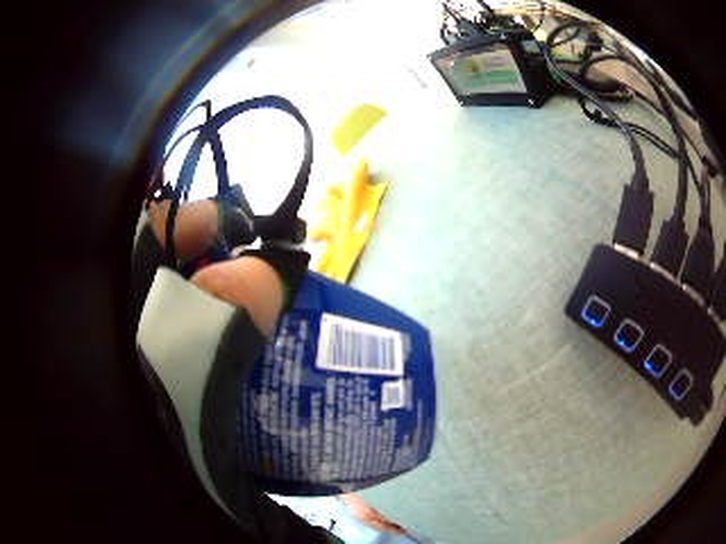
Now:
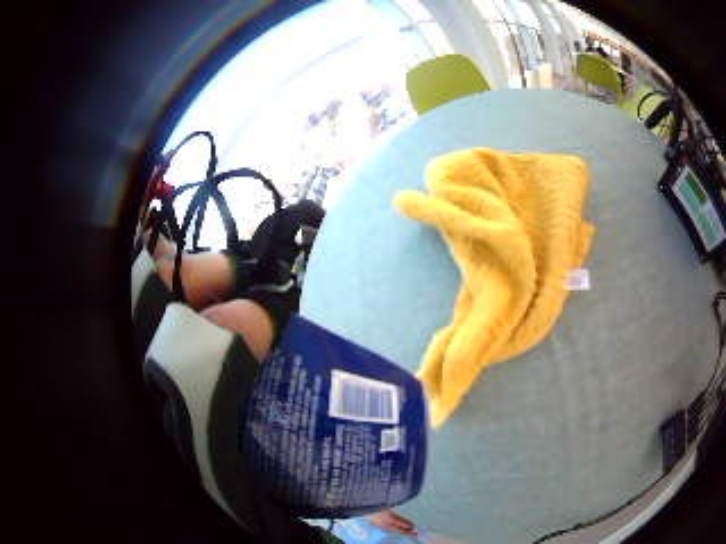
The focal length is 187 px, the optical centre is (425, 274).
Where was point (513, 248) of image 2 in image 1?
[330, 223]
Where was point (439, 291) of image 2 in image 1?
hidden
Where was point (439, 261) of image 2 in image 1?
hidden
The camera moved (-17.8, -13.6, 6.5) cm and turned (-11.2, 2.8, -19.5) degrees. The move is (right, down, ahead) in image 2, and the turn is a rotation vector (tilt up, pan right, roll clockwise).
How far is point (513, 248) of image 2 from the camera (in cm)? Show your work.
In image 1: (330, 223)
Lens distortion: too large to triangulate
Estimated depth ≈ 14.1 cm
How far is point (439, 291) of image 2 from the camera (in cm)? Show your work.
In image 1: hidden, so can't triangulate
Estimated depth ≈ 19.9 cm
